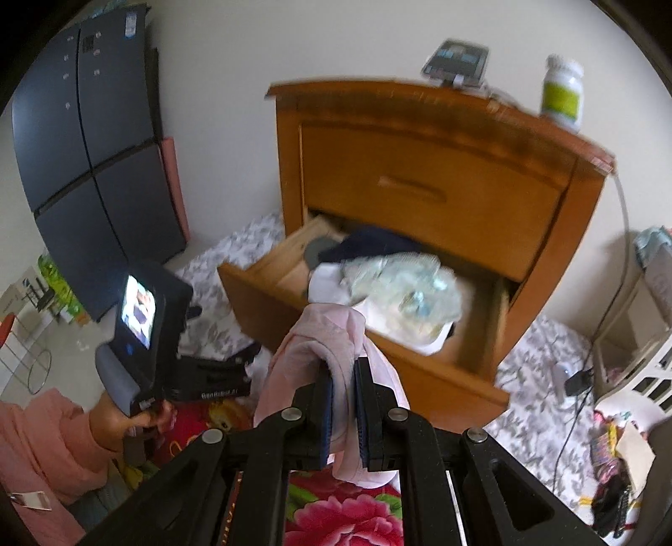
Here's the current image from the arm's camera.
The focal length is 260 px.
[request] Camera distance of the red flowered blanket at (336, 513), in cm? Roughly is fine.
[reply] The depth is 19 cm.
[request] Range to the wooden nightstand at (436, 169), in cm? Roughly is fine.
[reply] Roughly 29 cm.
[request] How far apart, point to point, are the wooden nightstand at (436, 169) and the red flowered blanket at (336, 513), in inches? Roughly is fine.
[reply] Around 16 in, point to point.
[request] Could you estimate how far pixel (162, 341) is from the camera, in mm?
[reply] 156 mm from the camera.
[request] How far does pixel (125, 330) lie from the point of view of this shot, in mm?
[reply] 165 mm.
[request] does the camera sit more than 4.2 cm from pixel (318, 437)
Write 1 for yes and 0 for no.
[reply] 1
